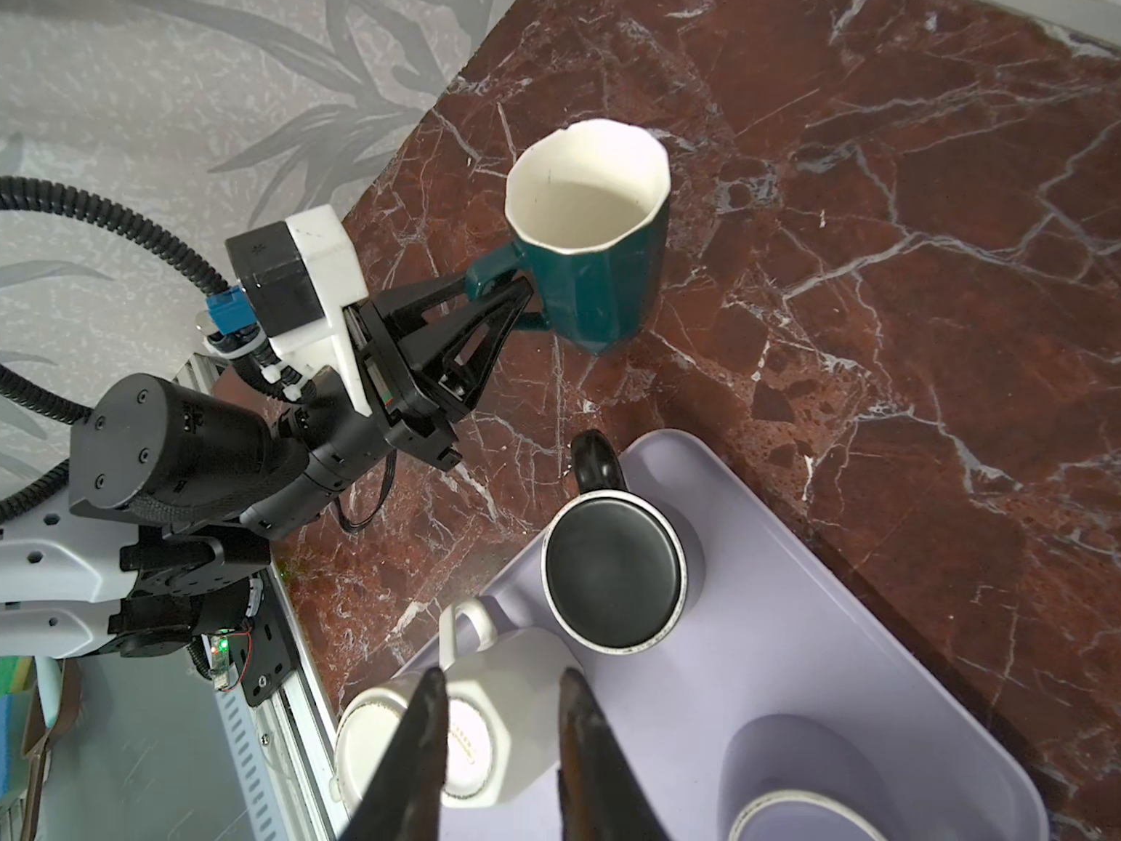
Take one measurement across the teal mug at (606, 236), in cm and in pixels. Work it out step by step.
True size ≈ 8.5 cm
Endpoints: (504, 202), (662, 255)
Apparent size = √((662 - 504)² + (255 - 202)²) = 167 px
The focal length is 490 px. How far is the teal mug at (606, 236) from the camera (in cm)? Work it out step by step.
Distance = focal length · true size / apparent size = 490 · 8.5 / 167 = 24.9 cm
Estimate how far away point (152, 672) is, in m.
0.564
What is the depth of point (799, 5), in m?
0.380
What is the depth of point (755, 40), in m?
0.390
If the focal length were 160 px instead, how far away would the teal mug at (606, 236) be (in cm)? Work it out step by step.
Distance = focal length · true size / apparent size = 160 · 8.5 / 167 = 8.1 cm
